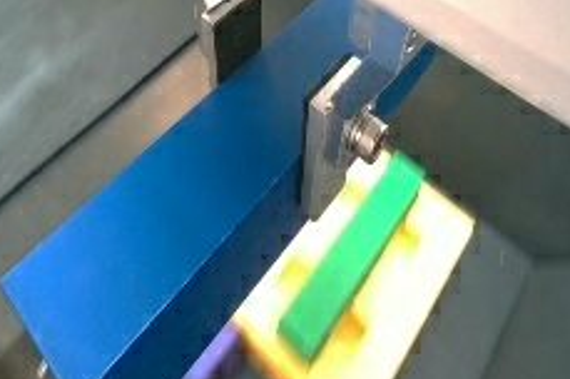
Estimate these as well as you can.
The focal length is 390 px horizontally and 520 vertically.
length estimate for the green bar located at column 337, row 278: 20.4 cm
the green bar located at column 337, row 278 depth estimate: 36.0 cm
